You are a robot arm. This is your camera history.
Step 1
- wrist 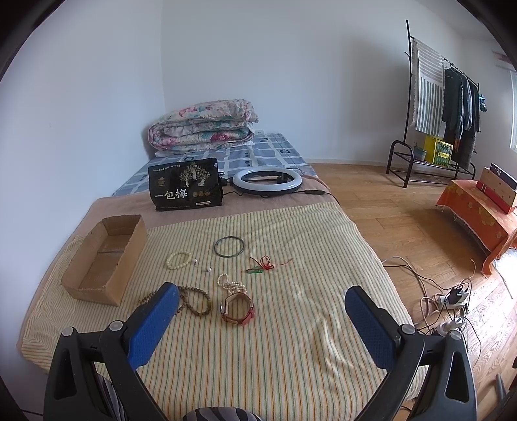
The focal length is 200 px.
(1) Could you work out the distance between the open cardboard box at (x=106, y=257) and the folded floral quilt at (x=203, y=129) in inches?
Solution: Estimated: 40.5 inches.
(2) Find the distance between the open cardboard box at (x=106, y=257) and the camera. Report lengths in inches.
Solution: Looks like 16.4 inches.
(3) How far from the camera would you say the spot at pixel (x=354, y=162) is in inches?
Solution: About 75.2 inches from the camera.
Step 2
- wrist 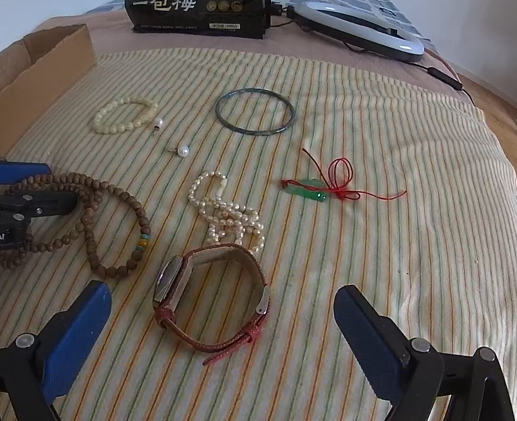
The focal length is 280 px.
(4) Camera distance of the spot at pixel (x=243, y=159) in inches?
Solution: Depth: 8.0 inches.
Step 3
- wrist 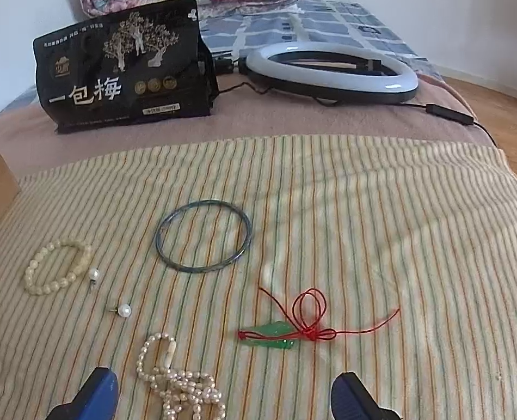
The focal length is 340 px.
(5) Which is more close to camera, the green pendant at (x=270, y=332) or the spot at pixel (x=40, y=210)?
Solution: I'd say the green pendant at (x=270, y=332).
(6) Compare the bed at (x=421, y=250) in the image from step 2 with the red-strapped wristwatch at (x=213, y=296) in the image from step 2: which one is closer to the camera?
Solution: I'd say the red-strapped wristwatch.
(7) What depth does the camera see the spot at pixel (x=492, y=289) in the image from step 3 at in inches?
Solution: 7.7 inches, roughly.
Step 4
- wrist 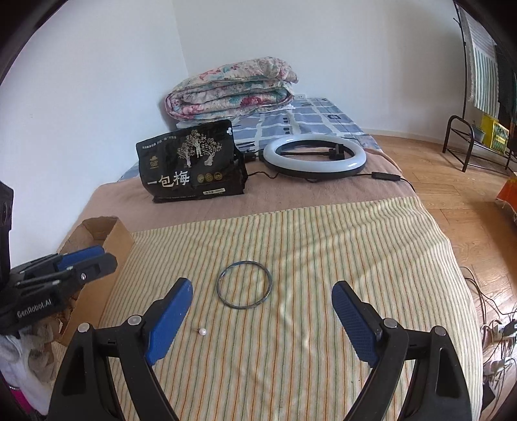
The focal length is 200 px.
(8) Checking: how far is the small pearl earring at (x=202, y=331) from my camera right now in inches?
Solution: Somewhere near 7.9 inches.
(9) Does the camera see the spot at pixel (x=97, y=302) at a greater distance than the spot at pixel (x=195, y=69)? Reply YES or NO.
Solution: NO
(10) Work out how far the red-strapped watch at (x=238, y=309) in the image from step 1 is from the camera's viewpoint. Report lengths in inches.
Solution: 12.6 inches, roughly.
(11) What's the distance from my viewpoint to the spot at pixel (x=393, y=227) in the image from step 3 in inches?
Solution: The depth is 9.4 inches.
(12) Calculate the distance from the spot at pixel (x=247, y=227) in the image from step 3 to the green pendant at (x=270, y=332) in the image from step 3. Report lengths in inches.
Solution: About 3.3 inches, straight-line.
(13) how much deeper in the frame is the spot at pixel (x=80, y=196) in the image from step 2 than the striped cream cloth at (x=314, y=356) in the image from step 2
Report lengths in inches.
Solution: I'd say 1.6 inches.
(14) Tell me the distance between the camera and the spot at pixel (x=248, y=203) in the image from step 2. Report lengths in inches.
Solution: Around 7.2 inches.
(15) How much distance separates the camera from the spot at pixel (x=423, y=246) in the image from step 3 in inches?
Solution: 8.9 inches or so.
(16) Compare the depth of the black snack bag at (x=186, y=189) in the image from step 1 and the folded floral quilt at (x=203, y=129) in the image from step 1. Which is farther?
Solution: The folded floral quilt is farther.
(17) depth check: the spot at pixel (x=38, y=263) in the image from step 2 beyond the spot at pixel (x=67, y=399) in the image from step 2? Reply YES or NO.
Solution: YES
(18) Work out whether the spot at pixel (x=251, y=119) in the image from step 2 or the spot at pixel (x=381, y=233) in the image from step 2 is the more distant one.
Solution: Probably the spot at pixel (x=251, y=119) in the image from step 2.
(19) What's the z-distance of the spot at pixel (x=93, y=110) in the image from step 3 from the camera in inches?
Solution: Roughly 15.2 inches from the viewpoint.
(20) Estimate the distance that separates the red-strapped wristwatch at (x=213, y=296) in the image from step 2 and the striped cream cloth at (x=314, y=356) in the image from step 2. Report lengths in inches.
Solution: They're about 2.5 inches apart.
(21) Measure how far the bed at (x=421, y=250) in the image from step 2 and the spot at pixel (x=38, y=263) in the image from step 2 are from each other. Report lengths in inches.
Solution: Approximately 10.3 inches.
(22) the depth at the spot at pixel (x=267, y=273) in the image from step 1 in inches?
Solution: I'd say 15.1 inches.
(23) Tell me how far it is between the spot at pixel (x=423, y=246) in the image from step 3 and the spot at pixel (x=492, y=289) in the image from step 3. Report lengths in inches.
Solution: It's about 2.5 inches.
